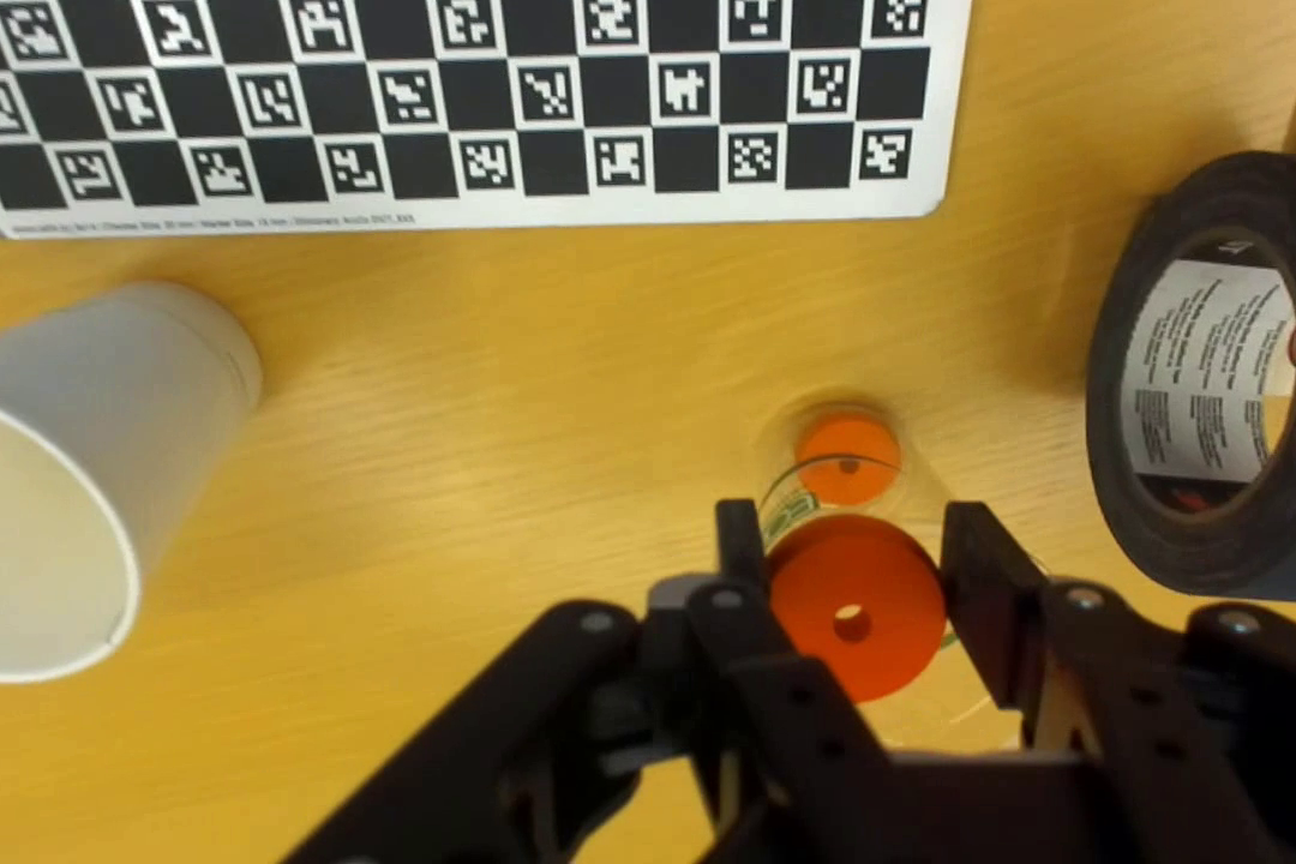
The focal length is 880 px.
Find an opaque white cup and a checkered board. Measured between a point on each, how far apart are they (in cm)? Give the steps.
Opaque white cup: at (85, 409), depth ≈ 21.3 cm
Checkered board: at (139, 115), depth ≈ 25.6 cm
Offset in the image plane ≈ 8.8 cm
Depth offset = 25.6 − 21.3 = 4.3 cm
Total distance = √(offset in the image plane² + depth offset²) = √(8.8² + 4.3²) = 9.8 cm
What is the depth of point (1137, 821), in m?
0.08
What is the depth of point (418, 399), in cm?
31.2
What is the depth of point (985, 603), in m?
0.15
